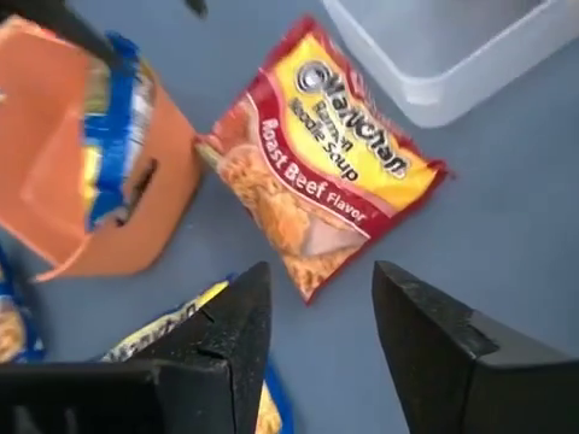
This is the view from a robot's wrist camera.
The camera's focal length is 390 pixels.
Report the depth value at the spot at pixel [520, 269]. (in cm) about 20.9 centimetres
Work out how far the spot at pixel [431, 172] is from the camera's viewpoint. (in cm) about 21.2 centimetres
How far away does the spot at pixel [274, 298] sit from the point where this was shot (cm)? about 25.4 centimetres
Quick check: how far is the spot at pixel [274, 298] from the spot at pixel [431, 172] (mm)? about 122 millimetres
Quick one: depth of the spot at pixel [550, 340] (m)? about 0.196 metres
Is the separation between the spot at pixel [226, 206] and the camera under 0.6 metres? yes
